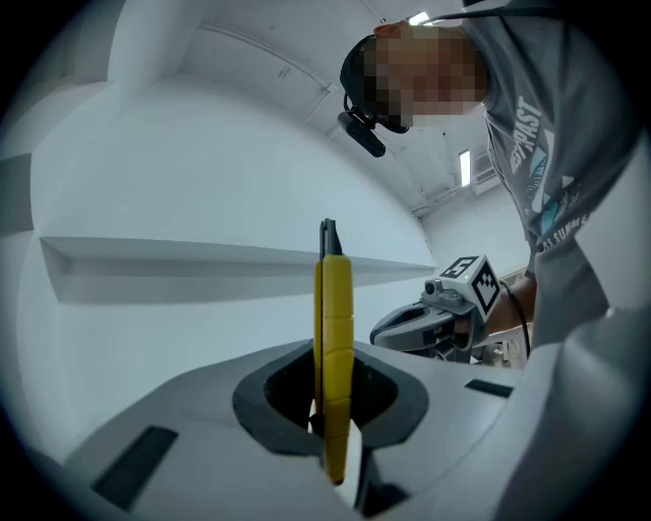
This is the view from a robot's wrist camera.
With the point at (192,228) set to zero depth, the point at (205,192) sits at 5 cm.
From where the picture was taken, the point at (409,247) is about 168 cm away.
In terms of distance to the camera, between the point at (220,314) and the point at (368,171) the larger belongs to the point at (368,171).
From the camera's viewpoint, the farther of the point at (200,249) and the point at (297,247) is the point at (297,247).
